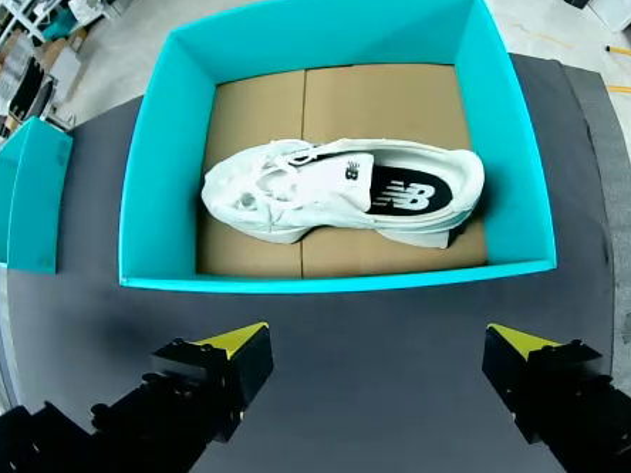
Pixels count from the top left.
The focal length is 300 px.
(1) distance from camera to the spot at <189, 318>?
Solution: 370 mm, roughly.
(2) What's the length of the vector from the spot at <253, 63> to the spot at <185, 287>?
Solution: I get 306 mm.
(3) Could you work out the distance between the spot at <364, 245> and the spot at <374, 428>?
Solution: Just about 225 mm.
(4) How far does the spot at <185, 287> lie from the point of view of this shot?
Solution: Depth: 221 mm.
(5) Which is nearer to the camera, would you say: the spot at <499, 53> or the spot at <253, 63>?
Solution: The spot at <499, 53> is closest.
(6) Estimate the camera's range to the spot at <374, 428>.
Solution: Close to 304 mm.
